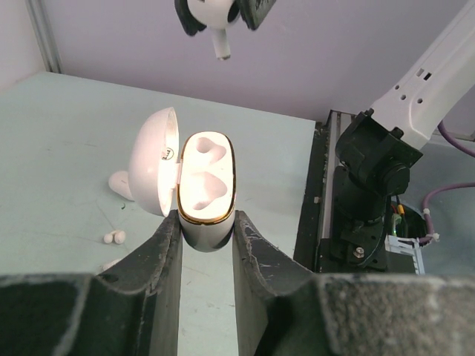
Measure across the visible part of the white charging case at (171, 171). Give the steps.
Actual span ≈ 4.2 cm
Edge pixels: (132, 151), (234, 204)
Span in the image = sqrt((234 - 132)^2 + (204 - 151)^2) = 115 px
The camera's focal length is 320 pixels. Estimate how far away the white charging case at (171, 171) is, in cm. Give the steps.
Depth = focal length * actual span / span in the image = 320 * 4.2 / 115 = 11.7 cm
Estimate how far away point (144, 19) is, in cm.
71.2
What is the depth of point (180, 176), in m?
0.128
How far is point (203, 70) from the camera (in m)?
0.744
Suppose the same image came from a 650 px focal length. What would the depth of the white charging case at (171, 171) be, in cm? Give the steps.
Depth = focal length * actual span / span in the image = 650 * 4.2 / 115 = 23.7 cm
